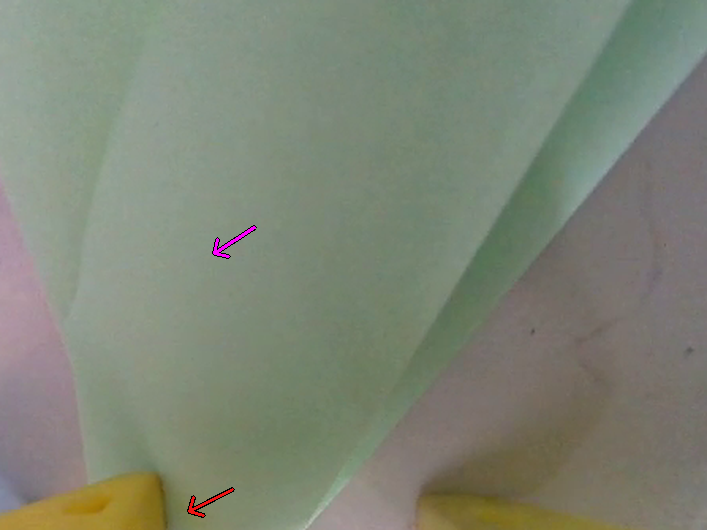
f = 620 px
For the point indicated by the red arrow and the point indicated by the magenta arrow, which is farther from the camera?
the point indicated by the red arrow

